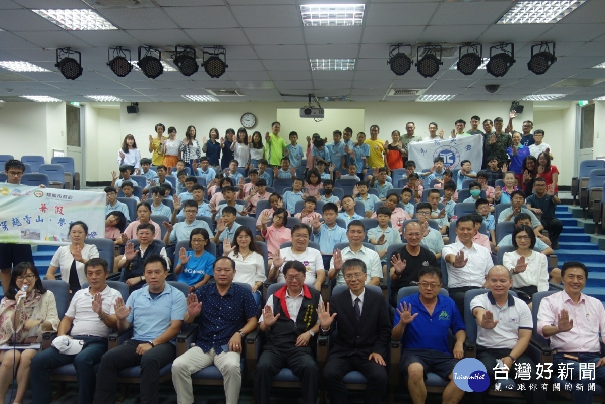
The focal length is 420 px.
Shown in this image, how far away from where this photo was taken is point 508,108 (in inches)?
433

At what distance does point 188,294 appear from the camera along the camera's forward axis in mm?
3016

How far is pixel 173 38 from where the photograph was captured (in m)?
5.89

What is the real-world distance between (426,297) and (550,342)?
0.92 metres

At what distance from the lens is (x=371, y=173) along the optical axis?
8562mm

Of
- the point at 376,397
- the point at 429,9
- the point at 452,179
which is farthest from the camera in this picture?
the point at 452,179

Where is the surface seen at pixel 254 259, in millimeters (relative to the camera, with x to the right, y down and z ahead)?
(-433, 520, 3785)

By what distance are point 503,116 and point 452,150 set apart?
13.5ft

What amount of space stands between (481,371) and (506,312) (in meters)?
0.47

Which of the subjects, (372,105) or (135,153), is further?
(372,105)

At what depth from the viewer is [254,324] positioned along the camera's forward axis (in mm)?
3029

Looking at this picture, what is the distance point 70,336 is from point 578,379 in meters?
3.50

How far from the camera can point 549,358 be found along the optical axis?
2709mm

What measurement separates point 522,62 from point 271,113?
21.4 ft

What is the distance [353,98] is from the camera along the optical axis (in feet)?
33.3

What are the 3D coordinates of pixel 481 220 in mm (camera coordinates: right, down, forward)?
(1887, 194, 4402)

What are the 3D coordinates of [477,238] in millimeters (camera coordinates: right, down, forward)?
(1819, 375, 4340)

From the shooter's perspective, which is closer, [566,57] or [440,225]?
[440,225]

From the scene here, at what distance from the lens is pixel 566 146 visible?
11992 mm

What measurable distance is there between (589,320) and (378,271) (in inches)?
61.6

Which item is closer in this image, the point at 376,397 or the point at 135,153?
the point at 376,397

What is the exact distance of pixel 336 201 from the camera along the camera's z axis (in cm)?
618

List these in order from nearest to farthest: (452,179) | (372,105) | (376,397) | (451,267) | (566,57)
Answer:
(376,397) < (451,267) < (566,57) < (452,179) < (372,105)
